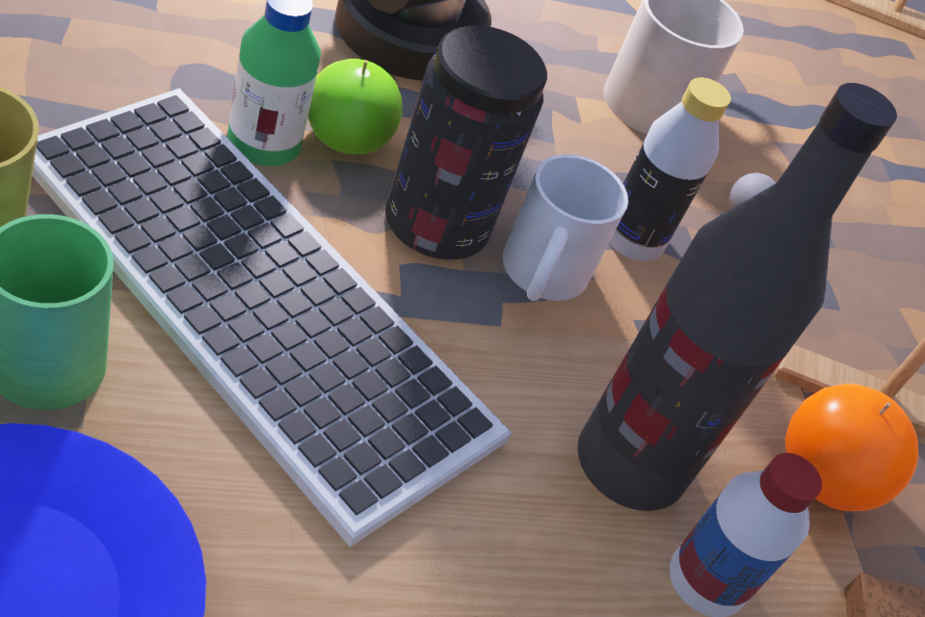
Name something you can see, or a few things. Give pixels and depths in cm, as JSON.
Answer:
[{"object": "mug", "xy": [563, 230], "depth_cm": 79.3}]

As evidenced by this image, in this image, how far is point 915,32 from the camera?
4.019ft

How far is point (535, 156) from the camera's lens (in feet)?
3.103

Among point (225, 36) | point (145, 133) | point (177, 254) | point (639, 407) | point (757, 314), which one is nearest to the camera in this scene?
point (757, 314)

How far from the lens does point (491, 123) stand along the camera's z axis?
746 millimetres

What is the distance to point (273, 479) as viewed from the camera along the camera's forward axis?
69.5 centimetres

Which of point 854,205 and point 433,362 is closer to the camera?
point 433,362

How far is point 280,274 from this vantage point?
77.5 cm

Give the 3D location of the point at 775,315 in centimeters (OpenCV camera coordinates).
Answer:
(16.0, 0.4, 61.2)

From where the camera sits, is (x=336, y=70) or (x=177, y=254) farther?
(x=336, y=70)

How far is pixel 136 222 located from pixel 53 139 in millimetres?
88

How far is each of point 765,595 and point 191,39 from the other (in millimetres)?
586

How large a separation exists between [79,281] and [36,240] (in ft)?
0.125

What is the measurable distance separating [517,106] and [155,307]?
0.256 m

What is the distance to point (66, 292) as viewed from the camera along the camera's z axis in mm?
704

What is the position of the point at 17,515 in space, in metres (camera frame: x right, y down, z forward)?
(-0.236, 0.110, 0.635)

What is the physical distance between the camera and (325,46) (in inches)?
38.07

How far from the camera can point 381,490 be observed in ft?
2.259
